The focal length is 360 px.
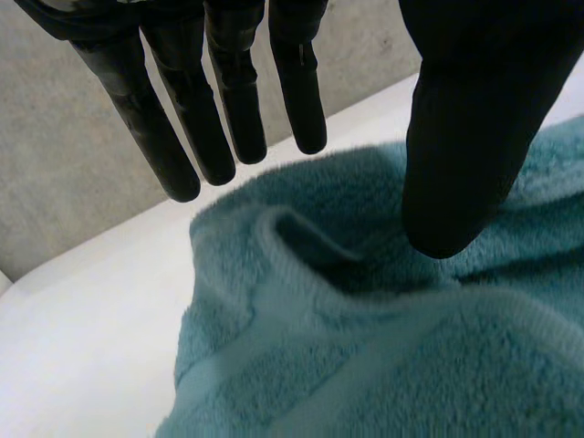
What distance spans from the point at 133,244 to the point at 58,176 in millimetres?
212

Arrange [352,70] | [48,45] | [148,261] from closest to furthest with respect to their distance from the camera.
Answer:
[148,261]
[48,45]
[352,70]

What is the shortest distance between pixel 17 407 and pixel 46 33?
50.6 cm

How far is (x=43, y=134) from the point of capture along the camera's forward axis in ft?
1.825

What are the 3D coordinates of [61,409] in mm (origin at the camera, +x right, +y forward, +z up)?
(-157, 241, -127)

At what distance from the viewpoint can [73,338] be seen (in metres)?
0.327

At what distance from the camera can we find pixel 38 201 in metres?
0.585

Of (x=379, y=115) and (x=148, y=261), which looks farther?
(x=379, y=115)

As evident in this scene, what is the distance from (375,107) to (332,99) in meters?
0.092

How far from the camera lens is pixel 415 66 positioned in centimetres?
68.3

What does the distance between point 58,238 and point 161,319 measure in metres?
0.438

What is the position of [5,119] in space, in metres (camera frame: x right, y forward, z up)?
(-0.434, 0.537, 0.156)

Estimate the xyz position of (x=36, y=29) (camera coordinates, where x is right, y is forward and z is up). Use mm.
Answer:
(-369, 512, 277)

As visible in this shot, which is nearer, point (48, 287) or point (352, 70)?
point (48, 287)

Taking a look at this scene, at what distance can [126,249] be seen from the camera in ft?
1.599

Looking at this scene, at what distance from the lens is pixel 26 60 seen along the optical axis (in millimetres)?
520

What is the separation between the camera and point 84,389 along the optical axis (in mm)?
250

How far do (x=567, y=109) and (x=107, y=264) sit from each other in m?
0.603

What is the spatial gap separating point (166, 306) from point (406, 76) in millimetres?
610

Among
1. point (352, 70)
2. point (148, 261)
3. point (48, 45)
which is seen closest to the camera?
point (148, 261)

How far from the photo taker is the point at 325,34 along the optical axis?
0.619m

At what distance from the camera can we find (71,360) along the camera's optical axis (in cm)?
29.2
